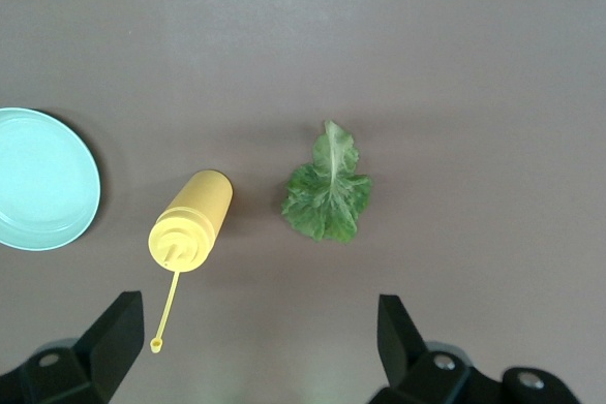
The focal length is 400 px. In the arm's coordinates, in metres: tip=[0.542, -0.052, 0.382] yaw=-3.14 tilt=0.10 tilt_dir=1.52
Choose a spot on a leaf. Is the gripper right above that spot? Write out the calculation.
Leaf: pixel (324, 205)
Going straight down, the gripper lands at: (281, 140)
Offset right in the picture ≈ 0.057 m
Offset up in the picture ≈ -0.088 m
Picture right, in the arm's axes = (cos(yaw), sin(yaw)) = (cos(-3.14), sin(-3.14)) = (-1.000, -0.002)
Picture up, in the arm's axes = (-sin(yaw), cos(yaw)) = (0.002, -1.000)
Move = offset right * picture right + offset up * picture up = 0.057 * (-1.000, -0.002) + (-0.088) * (0.002, -1.000) = (-0.057, 0.088) m
New position = tip + move = (0.542, -0.052) + (-0.057, 0.088) = (0.485, 0.036) m
Length of the move = sqrt((-0.057)^2 + 0.088^2) = 0.105 m
Lined up (within 0.02 m)? 0.105 >= 0.02, so no
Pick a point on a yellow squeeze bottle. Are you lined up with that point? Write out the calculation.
Yellow squeeze bottle: pixel (183, 234)
Going straight down, the gripper lands at: (281, 140)
Offset right in the picture ≈ -0.093 m
Offset up in the picture ≈ -0.062 m
Picture right, in the arm's axes = (cos(yaw), sin(yaw)) = (cos(-3.14), sin(-3.14)) = (-1.000, -0.002)
Picture up, in the arm's axes = (-sin(yaw), cos(yaw)) = (0.002, -1.000)
Move = offset right * picture right + offset up * picture up = -0.093 * (-1.000, -0.002) + (-0.062) * (0.002, -1.000) = (0.093, 0.062) m
New position = tip + move = (0.542, -0.052) + (0.093, 0.062) = (0.635, 0.010) m
Length of the move = sqrt(0.093^2 + 0.062^2) = 0.112 m
Lined up (within 0.02 m)? 0.112 >= 0.02, so no
